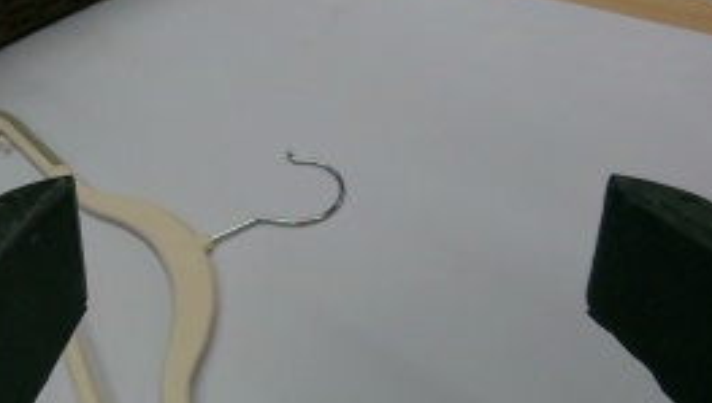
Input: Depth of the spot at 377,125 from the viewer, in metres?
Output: ~0.339 metres
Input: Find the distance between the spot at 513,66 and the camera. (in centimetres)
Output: ~37.7 centimetres
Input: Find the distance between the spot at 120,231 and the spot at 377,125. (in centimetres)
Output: ~15.2 centimetres
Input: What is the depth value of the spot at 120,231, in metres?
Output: ~0.285 metres
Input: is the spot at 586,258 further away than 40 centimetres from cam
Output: No
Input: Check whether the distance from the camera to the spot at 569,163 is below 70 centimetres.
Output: Yes
